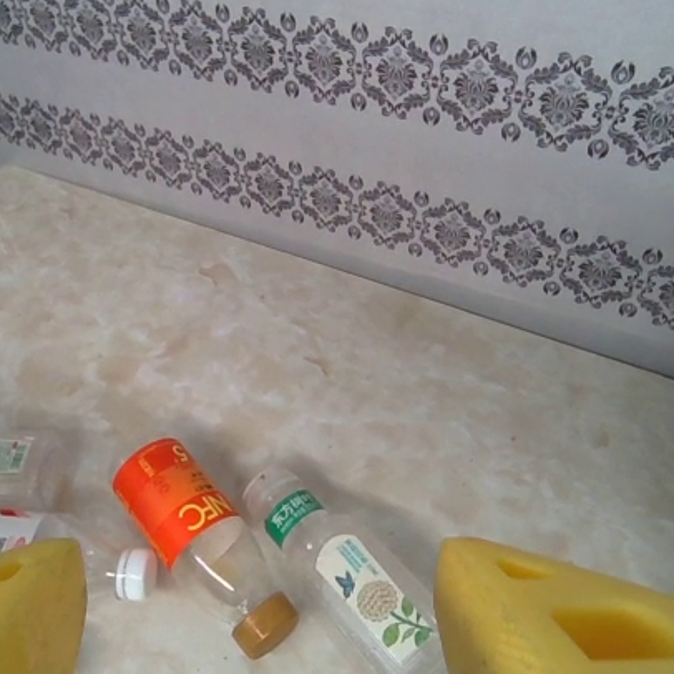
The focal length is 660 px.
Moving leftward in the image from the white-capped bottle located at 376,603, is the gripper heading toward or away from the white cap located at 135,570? toward
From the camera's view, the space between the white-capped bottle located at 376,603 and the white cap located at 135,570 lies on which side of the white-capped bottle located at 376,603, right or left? left
